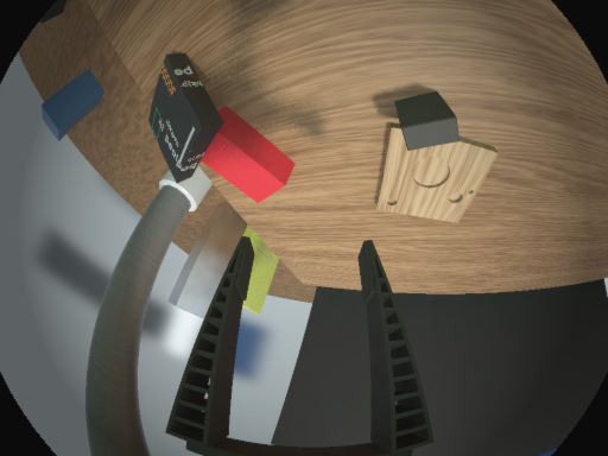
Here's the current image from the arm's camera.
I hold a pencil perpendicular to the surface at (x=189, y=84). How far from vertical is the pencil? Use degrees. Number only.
89
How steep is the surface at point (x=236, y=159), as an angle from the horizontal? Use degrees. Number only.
0
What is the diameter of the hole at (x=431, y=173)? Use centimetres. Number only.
4.2
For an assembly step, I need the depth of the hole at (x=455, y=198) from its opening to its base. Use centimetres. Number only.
0.5
